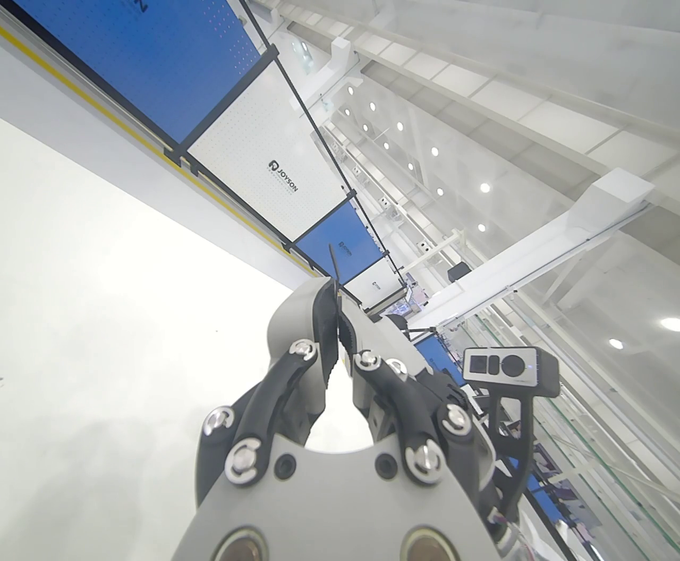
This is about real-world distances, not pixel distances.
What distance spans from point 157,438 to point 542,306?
5533 mm

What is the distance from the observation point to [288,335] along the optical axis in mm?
111

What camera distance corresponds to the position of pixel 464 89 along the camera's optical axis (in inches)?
131.53

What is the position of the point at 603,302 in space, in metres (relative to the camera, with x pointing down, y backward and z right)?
(0.060, -3.171, 3.673)

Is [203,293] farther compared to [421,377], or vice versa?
[203,293]

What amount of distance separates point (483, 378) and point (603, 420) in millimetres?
5807

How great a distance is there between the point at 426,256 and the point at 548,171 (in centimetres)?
227.0

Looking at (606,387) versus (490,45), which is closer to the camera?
(490,45)

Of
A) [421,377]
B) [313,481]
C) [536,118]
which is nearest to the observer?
[313,481]

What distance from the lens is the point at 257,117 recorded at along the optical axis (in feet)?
5.713

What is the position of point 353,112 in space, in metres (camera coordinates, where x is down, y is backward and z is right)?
(-4.657, -5.994, 0.454)

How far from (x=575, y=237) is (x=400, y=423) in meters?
3.497

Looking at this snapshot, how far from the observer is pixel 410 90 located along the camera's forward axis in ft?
14.969

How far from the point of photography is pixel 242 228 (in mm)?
2185

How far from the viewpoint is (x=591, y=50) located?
202.3 centimetres

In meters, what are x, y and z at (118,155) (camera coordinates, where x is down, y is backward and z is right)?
(-0.830, -1.365, -1.269)

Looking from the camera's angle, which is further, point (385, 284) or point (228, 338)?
point (385, 284)

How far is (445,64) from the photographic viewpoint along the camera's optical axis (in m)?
3.615

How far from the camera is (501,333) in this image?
458.8 centimetres

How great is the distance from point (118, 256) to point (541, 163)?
4401 millimetres

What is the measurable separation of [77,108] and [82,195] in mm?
1756

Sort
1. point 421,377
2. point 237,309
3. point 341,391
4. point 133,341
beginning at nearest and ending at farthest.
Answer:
point 421,377 < point 133,341 < point 237,309 < point 341,391

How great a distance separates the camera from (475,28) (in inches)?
115.79
